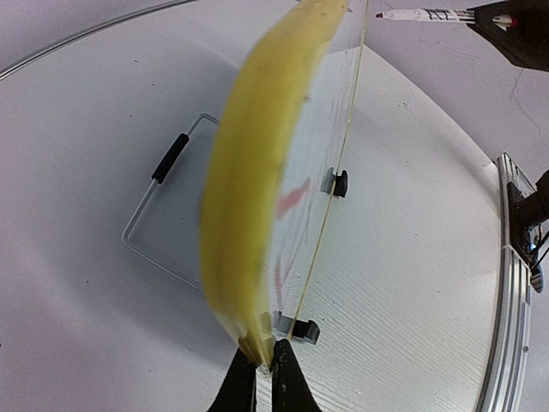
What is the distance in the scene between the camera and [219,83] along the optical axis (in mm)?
333

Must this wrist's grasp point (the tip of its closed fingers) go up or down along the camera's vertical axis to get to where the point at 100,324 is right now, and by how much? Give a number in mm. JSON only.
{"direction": "down", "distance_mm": 37}

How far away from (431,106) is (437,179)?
229 mm

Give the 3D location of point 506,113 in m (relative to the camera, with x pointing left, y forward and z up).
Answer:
(-0.542, 0.487, 0.197)

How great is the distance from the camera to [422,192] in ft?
1.22

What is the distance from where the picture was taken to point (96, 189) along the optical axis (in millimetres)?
220

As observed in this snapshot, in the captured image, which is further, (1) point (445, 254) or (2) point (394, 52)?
(2) point (394, 52)

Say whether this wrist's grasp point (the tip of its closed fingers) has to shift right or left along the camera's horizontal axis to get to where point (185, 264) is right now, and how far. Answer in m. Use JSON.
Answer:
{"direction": "left", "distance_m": 0.064}

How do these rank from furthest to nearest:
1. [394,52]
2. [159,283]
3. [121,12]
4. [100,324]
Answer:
1. [394,52]
2. [121,12]
3. [159,283]
4. [100,324]

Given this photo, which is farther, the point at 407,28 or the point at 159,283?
the point at 407,28

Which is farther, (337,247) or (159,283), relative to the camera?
(337,247)

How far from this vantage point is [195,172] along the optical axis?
261mm

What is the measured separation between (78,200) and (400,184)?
1.199ft

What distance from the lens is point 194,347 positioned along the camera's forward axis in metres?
0.19

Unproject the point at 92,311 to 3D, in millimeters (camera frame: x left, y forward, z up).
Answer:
(127, 175, -80)

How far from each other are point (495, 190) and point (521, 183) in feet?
0.53

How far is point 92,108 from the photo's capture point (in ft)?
0.84

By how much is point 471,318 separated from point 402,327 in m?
0.14

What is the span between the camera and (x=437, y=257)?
32.2cm

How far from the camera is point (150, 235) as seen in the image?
22.0 cm

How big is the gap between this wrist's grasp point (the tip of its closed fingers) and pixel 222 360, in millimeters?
123

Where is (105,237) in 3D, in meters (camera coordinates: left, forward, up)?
(0.127, 0.205, -0.029)

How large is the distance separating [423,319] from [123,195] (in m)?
0.32

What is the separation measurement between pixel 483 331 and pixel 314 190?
1.004ft

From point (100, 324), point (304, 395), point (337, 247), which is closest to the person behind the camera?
point (304, 395)

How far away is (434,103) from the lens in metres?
0.55

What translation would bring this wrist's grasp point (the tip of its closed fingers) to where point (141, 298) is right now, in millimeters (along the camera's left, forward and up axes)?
(93, 101, -20)
